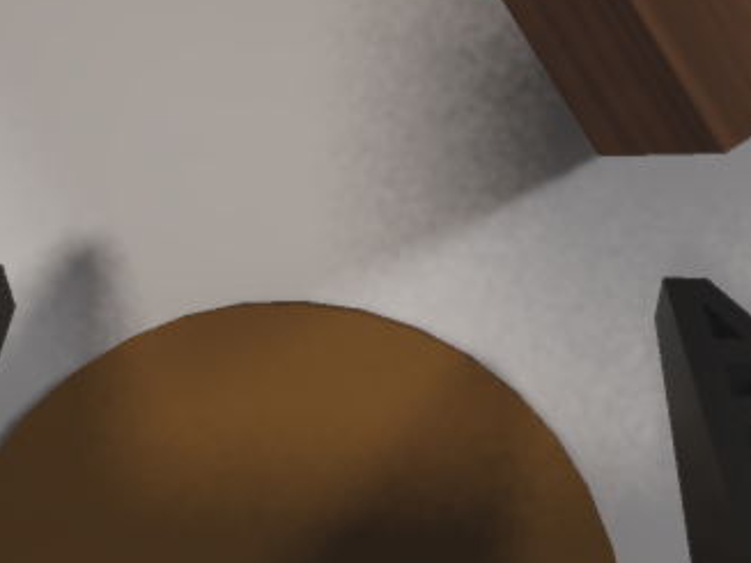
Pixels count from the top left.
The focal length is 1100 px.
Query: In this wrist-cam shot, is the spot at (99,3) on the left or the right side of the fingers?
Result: Left
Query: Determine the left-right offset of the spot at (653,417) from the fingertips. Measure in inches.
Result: Right 1.5 inches
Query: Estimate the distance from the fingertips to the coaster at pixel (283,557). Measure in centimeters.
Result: ~4.2 centimeters
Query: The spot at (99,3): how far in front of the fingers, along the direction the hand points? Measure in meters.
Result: ~0.039 meters
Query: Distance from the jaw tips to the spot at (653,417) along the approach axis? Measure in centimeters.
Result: ~0.8 centimeters
